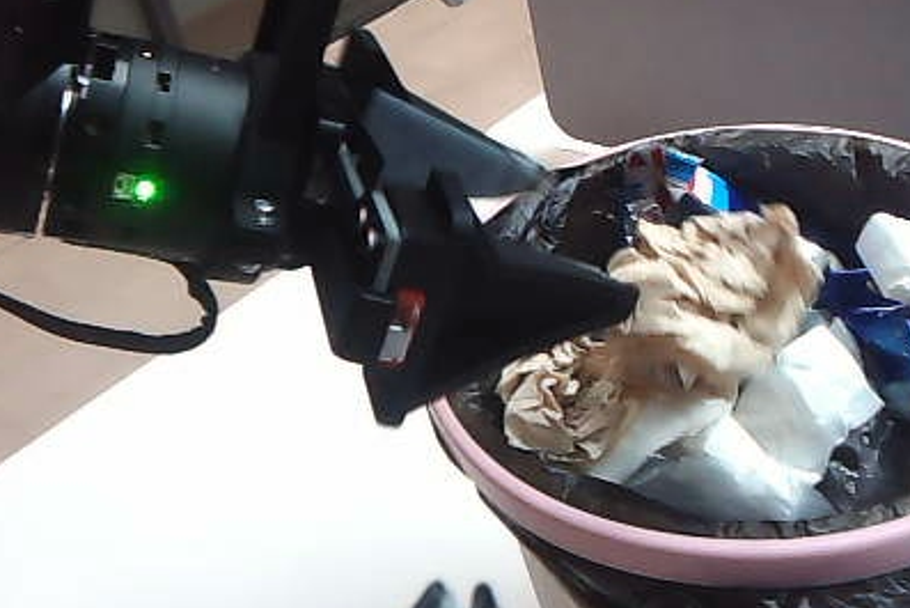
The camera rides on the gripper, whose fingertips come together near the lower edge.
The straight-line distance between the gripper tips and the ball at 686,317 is 0.25 meters.
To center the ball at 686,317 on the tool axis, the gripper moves 0.05 meters to the right and 0.13 meters down.
